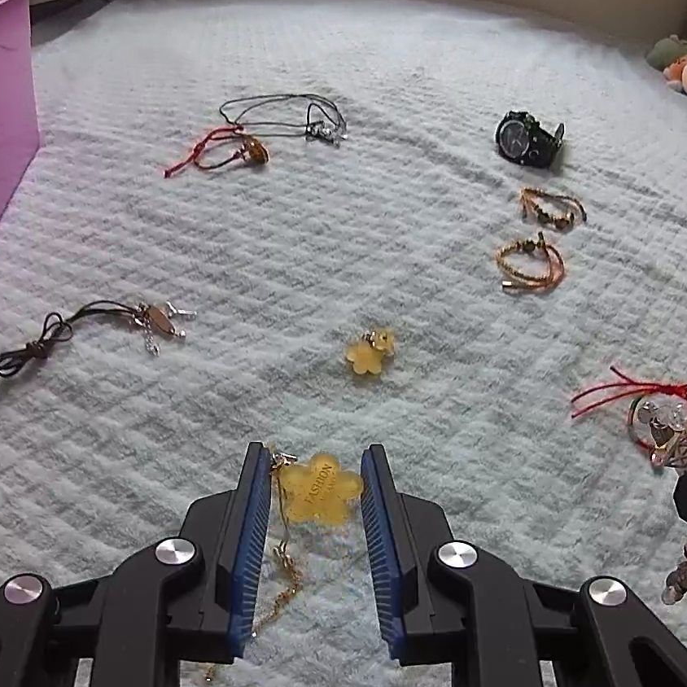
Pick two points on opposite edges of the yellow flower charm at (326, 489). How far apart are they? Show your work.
Physical size ≈ 1.9 cm
Endpoints: (287, 502), (361, 478)
Size in the image = √((361 - 287)² + (502 - 478)²) = 78 px
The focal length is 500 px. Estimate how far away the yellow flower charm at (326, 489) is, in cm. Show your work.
Depth = focal length × physical size / size in the image = 500 × 1.9 / 78 = 12.2 cm
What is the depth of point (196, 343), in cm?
27.0
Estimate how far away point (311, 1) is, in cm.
90.0
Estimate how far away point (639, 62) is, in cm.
98.0
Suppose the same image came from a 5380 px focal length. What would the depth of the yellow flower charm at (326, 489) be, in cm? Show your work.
Depth = focal length × physical size / size in the image = 5380 × 1.9 / 78 = 131.1 cm
